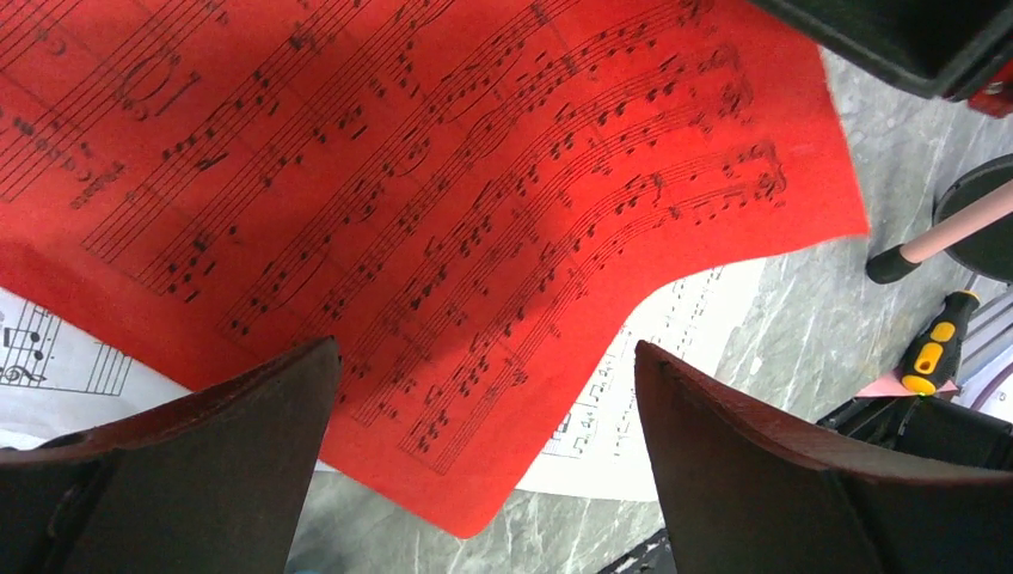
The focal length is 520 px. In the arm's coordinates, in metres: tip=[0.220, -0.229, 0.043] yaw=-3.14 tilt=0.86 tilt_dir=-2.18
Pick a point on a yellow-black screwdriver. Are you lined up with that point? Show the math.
Yellow-black screwdriver: pixel (929, 364)
Going straight down, the gripper lands at: (437, 325)
Gap right in the picture ≈ 0.406 m
Gap up in the picture ≈ -0.087 m
Picture right, in the arm's axes = (cos(yaw), sin(yaw)) = (cos(-3.14), sin(-3.14)) = (-1.000, -0.002)
Picture up, in the arm's axes = (-sin(yaw), cos(yaw)) = (0.002, -1.000)
Move = gap right × picture right + gap up × picture up = 0.406 × (-1.000, -0.002) + (-0.087) × (0.002, -1.000) = (-0.406, 0.086) m
Target = tip + move = (0.220, -0.229) + (-0.406, 0.086) = (-0.186, -0.143) m
Distance to move = √((-0.406)² + 0.086²) = 0.415 m
Lined up (within 0.02 m)? 0.415 ≥ 0.02, so no
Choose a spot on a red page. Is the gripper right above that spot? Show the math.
Red page: pixel (419, 178)
Going straight down, the gripper lands at: (437, 325)
Gap right in the picture ≈ -0.007 m
Gap up in the picture ≈ 0.048 m
Picture right, in the arm's axes = (cos(yaw), sin(yaw)) = (cos(-3.14), sin(-3.14)) = (-1.000, -0.002)
Picture up, in the arm's axes = (-sin(yaw), cos(yaw)) = (0.002, -1.000)
Move = gap right × picture right + gap up × picture up = -0.007 × (-1.000, -0.002) + 0.048 × (0.002, -1.000) = (0.007, -0.048) m
Target = tip + move = (0.220, -0.229) + (0.007, -0.048) = (0.227, -0.277) m
Distance to move = √(0.007² + (-0.048)²) = 0.049 m
Lined up (within 0.02 m)? 0.049 ≥ 0.02, so no
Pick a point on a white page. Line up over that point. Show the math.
White page: pixel (593, 463)
Going straight down, the gripper lands at: (437, 325)
Gap right in the picture ≈ 0.075 m
Gap up in the picture ≈ -0.076 m
Picture right, in the arm's axes = (cos(yaw), sin(yaw)) = (cos(-3.14), sin(-3.14)) = (-1.000, -0.002)
Picture up, in the arm's axes = (-sin(yaw), cos(yaw)) = (0.002, -1.000)
Move = gap right × picture right + gap up × picture up = 0.075 × (-1.000, -0.002) + (-0.076) × (0.002, -1.000) = (-0.075, 0.076) m
Target = tip + move = (0.220, -0.229) + (-0.075, 0.076) = (0.145, -0.153) m
Distance to move = √((-0.075)² + 0.076²) = 0.107 m
Lined up before the move (within 0.02 m)? 0.107 ≥ 0.02, so no
